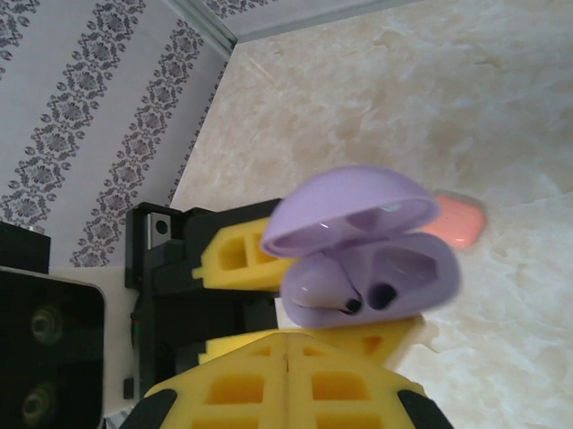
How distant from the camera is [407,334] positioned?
0.314 ft

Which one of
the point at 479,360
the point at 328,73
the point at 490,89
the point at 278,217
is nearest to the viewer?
the point at 278,217

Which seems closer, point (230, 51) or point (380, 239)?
point (380, 239)

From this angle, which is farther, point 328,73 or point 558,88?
point 328,73

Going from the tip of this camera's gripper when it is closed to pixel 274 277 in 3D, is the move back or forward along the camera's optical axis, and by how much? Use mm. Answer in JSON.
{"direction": "forward", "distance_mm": 19}

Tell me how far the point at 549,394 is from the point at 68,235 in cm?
70.7

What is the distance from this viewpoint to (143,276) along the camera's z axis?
128 millimetres

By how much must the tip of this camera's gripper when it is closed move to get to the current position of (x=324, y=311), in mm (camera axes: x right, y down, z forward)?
(10, -10, 4)

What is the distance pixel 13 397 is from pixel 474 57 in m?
0.489

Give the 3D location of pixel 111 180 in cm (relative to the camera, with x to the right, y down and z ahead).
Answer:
(-33.6, -7.2, 67.1)

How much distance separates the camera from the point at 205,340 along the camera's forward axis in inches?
5.19

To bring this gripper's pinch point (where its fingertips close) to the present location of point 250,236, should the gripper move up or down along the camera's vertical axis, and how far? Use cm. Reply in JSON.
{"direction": "up", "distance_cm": 2.9}

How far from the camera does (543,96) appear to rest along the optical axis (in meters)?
0.349

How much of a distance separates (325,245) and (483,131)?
352 millimetres

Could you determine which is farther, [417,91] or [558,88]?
[417,91]

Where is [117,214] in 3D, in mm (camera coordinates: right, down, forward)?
(-332, -8, 690)

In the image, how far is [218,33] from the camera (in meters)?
0.761

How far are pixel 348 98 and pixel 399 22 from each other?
0.127 m

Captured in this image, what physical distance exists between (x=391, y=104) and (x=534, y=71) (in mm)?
154

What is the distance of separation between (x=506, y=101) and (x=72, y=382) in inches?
17.13

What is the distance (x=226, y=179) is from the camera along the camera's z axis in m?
0.610

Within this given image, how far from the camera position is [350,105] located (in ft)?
1.632

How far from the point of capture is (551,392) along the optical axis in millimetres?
275

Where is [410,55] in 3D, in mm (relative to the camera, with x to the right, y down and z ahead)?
(164, -216, 463)

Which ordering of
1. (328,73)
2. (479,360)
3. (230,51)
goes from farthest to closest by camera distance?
(230,51) > (328,73) > (479,360)

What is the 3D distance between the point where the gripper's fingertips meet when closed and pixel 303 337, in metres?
0.010

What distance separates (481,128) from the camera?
0.376 metres
